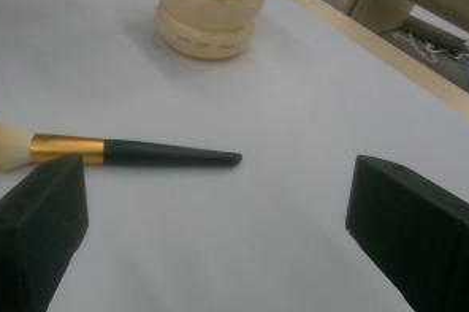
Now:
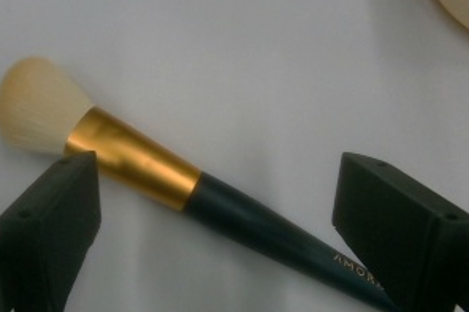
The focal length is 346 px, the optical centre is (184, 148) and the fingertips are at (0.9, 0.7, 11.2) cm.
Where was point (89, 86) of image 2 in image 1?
[27, 127]
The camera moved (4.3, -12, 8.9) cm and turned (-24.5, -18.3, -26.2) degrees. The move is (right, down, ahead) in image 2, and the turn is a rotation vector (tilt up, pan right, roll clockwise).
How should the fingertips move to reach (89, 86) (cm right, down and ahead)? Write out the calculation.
In image 1: (27, 127)
Lens distortion: small
Without the rotation = (27, 127) rotated by (24.5, 18.3, 26.2) degrees = (193, -74)
Shift in y = -74 − 86 = -160 px
Pixels from centre = -74 − 148 = -222 px
Depth = (focal length × move down − pixels from centre × move ahead) / shift = (346 × (-12) − (-222) × 8.9) / (-160) = (-4152 − (-1975.8)) / (-160) = -2176.2 / (-160) = 13.6 cm
Right of the camera = (x − centre x) × depth / focal length = (89 − 184) × 13.6 / 346 = -3.7 cm
Down from the camera = (y − centre y) × depth / focal length = (86 − 148) × 13.6 / 346 = -2.4 cm
From the fingertips = (right, down, depth) − fingertips = (-3.7, -2.4, 13.6) − (0.9, 0.7, 11.2) = (-4.6, -3.1, 2.4) cm
Would closing now pinch that exact spot? no
